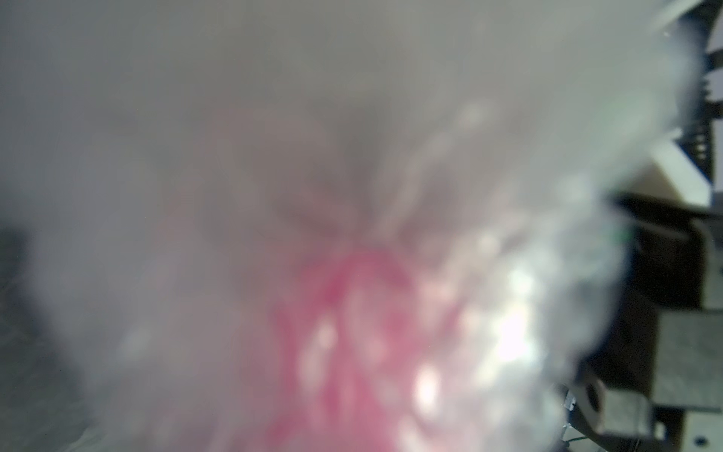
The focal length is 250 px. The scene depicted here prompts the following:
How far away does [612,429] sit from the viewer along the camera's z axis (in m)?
0.076

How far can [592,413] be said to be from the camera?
8.2 cm

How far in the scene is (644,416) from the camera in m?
0.075
